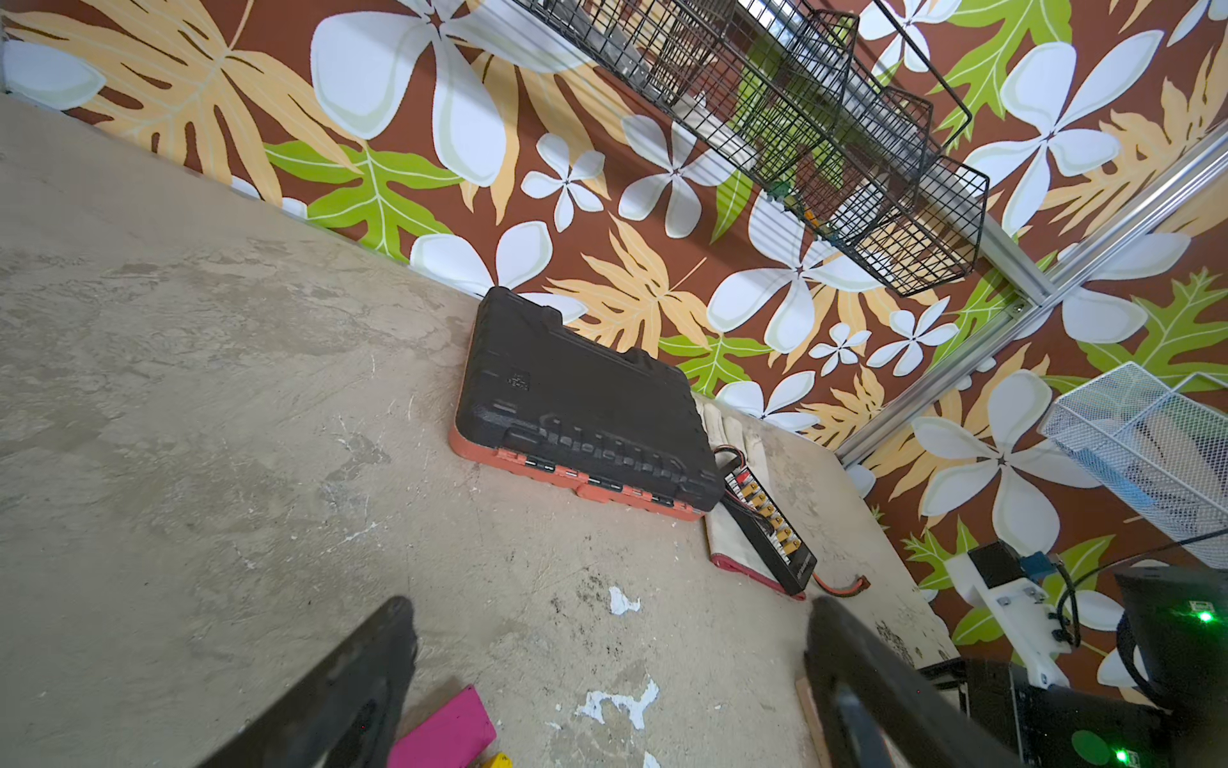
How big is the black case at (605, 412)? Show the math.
Actual span ≈ 26.0 cm
Edge pixels: (468, 358), (713, 455)
Apparent span = √((713 - 468)² + (455 - 358)²) = 264 px
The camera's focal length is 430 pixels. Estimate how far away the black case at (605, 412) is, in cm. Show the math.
Depth = focal length · actual span / apparent span = 430 · 26.0 / 264 = 42.3 cm
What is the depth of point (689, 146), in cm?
49.0
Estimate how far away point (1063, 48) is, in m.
0.470
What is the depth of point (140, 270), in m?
0.315
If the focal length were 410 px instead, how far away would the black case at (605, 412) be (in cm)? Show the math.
Depth = focal length · actual span / apparent span = 410 · 26.0 / 264 = 40.4 cm
